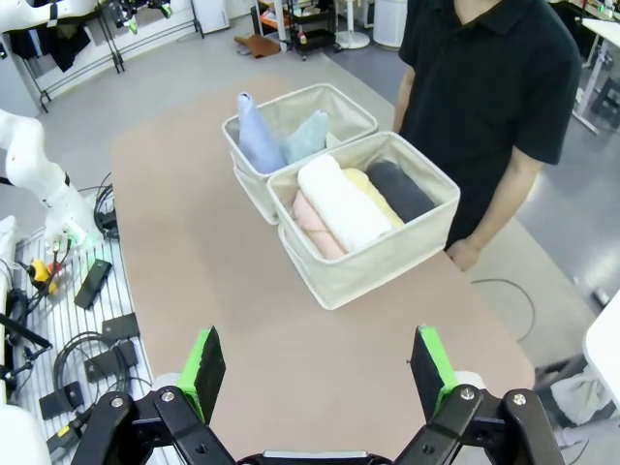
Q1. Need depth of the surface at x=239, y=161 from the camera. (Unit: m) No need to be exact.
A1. 0.71 metres.

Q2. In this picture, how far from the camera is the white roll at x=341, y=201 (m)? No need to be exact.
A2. The white roll at x=341, y=201 sits about 0.58 metres away.

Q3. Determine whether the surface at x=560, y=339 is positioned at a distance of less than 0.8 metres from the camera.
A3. no

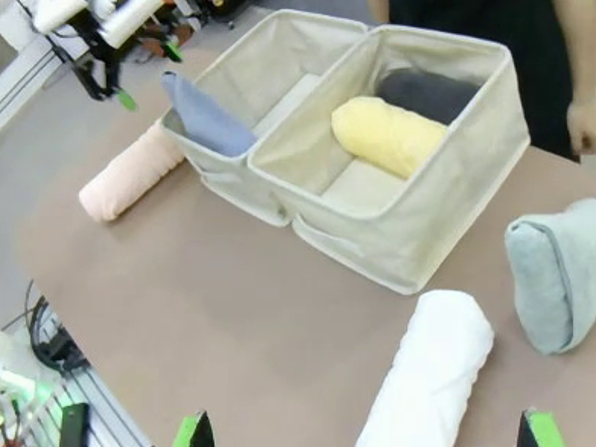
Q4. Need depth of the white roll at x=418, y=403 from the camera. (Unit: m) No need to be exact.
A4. 0.46 metres.

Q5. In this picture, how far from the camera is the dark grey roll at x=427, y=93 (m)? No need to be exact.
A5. The dark grey roll at x=427, y=93 sits about 0.69 metres away.

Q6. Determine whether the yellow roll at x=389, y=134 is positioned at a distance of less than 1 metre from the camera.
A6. yes

